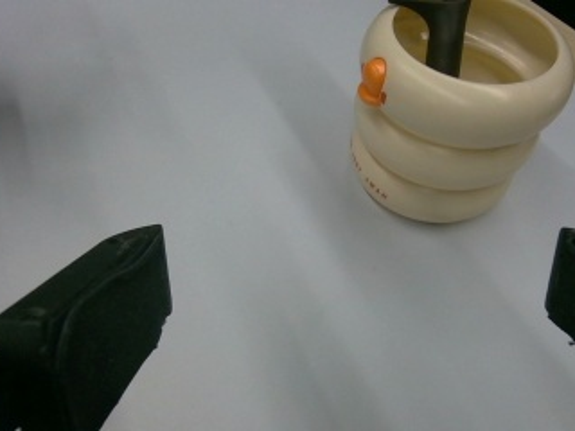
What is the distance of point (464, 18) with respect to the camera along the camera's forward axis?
188 millimetres

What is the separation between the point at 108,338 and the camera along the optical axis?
2.68 inches

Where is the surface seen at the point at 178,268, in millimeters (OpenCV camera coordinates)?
(-61, 30, 229)

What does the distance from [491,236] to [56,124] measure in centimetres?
31.1

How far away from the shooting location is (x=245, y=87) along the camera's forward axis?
0.32m

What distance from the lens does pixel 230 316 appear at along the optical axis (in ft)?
0.69

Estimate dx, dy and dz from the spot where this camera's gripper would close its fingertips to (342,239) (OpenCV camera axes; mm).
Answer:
(13, 8, 121)

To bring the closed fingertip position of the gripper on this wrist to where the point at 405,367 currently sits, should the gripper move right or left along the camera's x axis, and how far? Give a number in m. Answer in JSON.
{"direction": "right", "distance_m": 0.039}

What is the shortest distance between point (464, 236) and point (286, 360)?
127mm

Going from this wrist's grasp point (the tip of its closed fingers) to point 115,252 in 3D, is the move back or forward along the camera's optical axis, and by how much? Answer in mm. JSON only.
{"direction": "back", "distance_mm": 35}

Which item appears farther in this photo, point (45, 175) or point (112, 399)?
point (45, 175)

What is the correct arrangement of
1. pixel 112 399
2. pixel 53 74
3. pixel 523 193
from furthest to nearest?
pixel 53 74, pixel 523 193, pixel 112 399

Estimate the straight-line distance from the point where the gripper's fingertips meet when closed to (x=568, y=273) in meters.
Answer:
0.05

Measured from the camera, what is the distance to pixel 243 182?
0.857 feet

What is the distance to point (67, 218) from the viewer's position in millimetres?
254

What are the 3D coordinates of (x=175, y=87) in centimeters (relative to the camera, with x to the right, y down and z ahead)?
(-8.8, -10.2, 31.9)

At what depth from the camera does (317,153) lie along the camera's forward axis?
0.27 meters

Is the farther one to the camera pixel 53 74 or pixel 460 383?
pixel 53 74

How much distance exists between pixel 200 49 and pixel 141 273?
31.4 cm

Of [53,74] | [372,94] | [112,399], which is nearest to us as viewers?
[112,399]

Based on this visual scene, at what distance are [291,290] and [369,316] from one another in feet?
0.15

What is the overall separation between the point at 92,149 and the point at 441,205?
0.775 feet

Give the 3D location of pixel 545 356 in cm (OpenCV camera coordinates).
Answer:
(13.1, 7.2, 18.6)

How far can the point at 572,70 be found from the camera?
0.542ft

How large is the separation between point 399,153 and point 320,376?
0.12 m

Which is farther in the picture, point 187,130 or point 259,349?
point 187,130

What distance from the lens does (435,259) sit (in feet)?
0.72
